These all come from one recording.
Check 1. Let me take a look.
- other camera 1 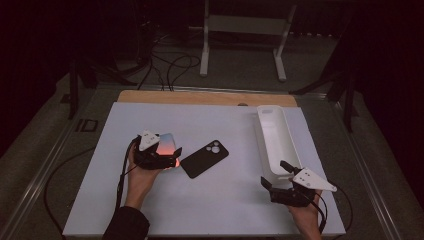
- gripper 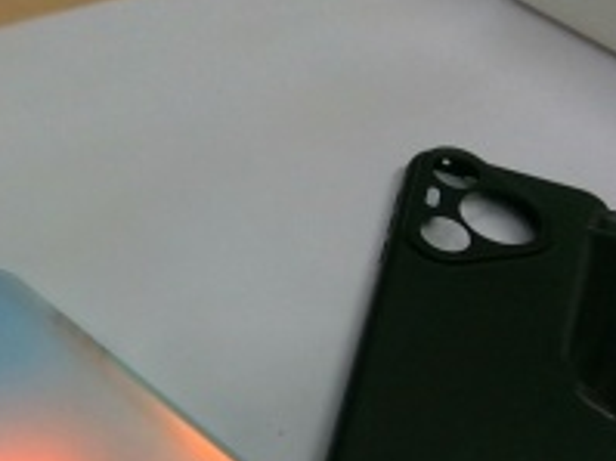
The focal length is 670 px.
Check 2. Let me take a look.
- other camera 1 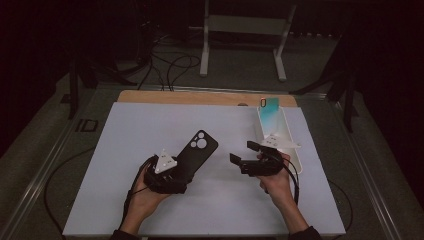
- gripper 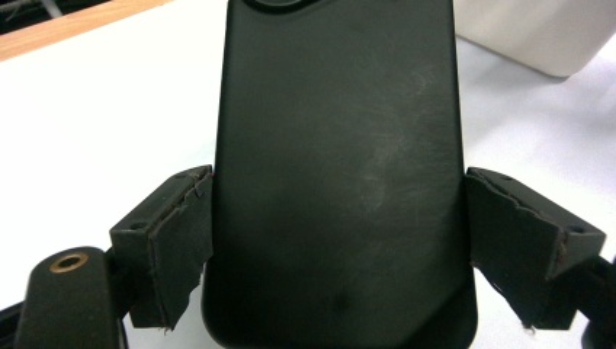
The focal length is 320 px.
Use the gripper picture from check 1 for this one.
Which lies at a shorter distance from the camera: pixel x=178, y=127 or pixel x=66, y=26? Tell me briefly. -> Pixel x=178, y=127.
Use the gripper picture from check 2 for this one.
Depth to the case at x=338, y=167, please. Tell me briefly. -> Around 0.087 meters.
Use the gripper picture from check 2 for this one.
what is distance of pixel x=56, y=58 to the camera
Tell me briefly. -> Roughly 0.286 meters.
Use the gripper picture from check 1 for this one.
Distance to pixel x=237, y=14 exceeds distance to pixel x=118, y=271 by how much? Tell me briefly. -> Just about 0.130 meters.
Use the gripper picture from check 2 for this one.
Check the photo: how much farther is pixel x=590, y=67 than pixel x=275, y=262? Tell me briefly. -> 0.201 meters farther.
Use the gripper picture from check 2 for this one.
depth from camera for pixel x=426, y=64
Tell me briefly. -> Approximately 0.092 meters.
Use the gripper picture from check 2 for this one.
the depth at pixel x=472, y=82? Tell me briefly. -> Roughly 0.270 meters from the viewpoint.
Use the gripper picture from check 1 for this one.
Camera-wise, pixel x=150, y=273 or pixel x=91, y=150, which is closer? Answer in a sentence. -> Pixel x=150, y=273 is in front.
